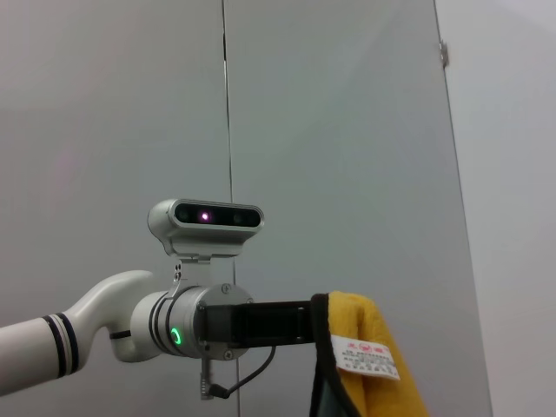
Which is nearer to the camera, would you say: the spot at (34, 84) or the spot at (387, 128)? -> Of the spot at (34, 84) and the spot at (387, 128), the shallower in depth is the spot at (34, 84).
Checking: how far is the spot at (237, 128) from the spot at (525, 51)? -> In the real scene, the spot at (237, 128) and the spot at (525, 51) are separated by 44.8 centimeters, point to point.
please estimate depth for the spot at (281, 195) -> The camera sees the spot at (281, 195) at a depth of 83.7 centimeters.
